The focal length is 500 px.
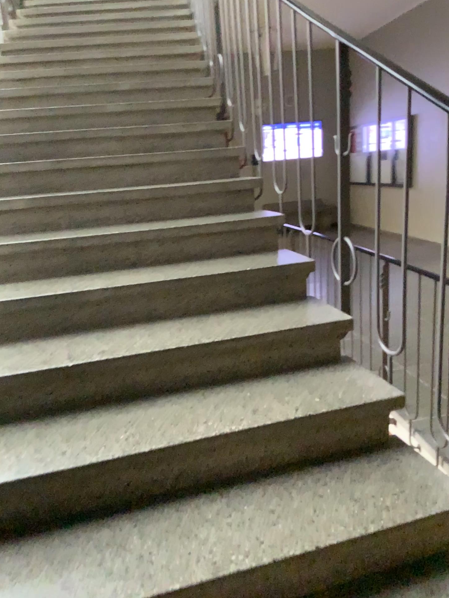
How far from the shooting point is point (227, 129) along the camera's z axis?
294 cm

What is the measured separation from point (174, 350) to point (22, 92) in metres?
2.60

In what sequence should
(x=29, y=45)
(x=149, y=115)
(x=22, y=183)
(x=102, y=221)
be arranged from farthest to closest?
(x=29, y=45) → (x=149, y=115) → (x=22, y=183) → (x=102, y=221)

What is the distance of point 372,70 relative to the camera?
1482mm

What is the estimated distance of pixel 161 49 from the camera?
3904 millimetres

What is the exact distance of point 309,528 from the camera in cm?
120

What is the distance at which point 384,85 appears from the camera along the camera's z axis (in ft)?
4.76

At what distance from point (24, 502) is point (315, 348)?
3.32 ft

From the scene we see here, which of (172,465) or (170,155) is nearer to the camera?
(172,465)

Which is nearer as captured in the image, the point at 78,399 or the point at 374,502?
the point at 374,502

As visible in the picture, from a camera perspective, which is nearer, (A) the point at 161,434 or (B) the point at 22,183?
(A) the point at 161,434

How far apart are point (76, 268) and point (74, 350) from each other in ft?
1.80

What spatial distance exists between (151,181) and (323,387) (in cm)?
143

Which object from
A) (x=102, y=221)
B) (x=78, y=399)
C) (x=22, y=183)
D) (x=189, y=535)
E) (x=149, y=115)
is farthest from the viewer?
(x=149, y=115)

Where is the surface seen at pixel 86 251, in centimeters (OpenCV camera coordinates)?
(-58, -20, 206)

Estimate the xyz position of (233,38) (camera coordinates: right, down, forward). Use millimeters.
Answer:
(51, -1418, 2673)

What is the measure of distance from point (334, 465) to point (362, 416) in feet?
0.55

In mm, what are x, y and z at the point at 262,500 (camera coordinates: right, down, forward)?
(99, 532, 1316)

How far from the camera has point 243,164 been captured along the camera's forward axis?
2726 millimetres

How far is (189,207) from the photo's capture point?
2.40 meters

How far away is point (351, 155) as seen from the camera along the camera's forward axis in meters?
1.56

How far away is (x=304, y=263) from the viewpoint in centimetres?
201

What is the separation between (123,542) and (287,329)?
2.70 feet
